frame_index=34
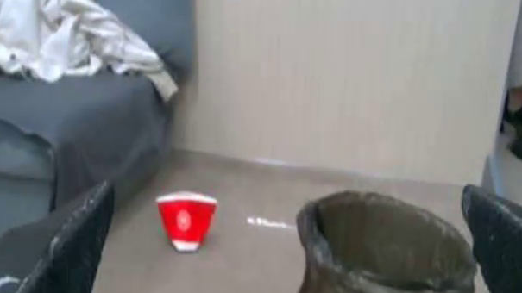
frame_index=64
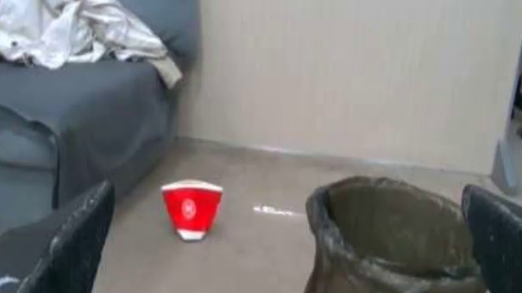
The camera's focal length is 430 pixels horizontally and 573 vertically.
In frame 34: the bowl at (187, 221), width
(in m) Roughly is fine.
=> Approximately 0.12 meters
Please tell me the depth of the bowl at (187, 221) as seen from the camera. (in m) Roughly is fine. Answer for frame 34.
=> Approximately 1.05 meters
